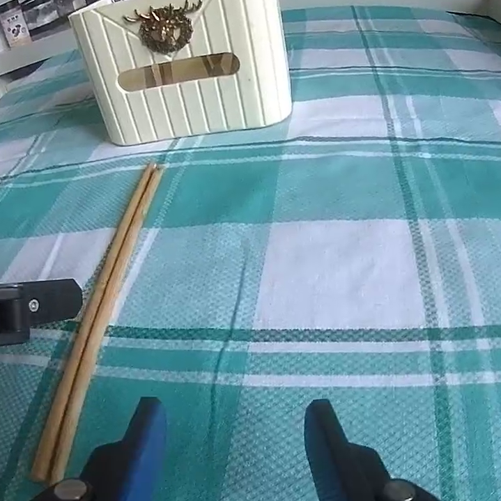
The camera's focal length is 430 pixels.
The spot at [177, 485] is 0 inches above the work surface.
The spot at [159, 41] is 3 inches above the work surface.
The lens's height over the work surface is 6 inches.
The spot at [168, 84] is 2 inches above the work surface.
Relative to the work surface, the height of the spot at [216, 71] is 2 inches.
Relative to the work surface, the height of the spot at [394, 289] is 0 inches.
